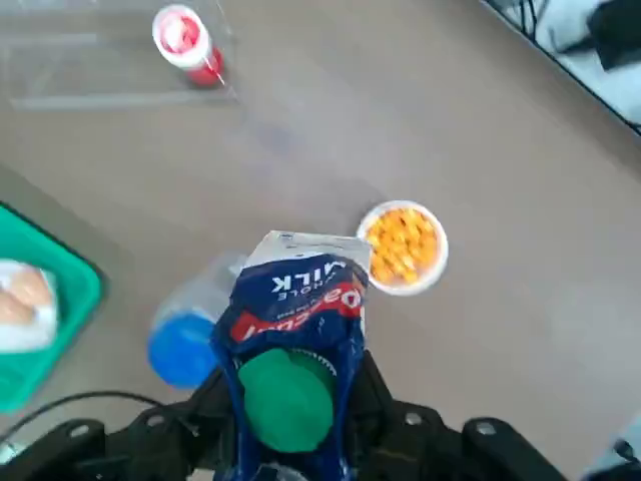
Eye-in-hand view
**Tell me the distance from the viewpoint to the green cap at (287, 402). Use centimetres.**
About 10.6 centimetres from the camera.

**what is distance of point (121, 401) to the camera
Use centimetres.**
The depth is 59.1 centimetres.

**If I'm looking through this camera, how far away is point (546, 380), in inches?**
The camera is 23.8 inches from point (546, 380).

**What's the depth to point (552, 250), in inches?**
Roughly 22.5 inches.

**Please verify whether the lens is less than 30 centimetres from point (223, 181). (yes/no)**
No.

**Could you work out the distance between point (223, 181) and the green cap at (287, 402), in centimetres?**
Roughly 47.5 centimetres.

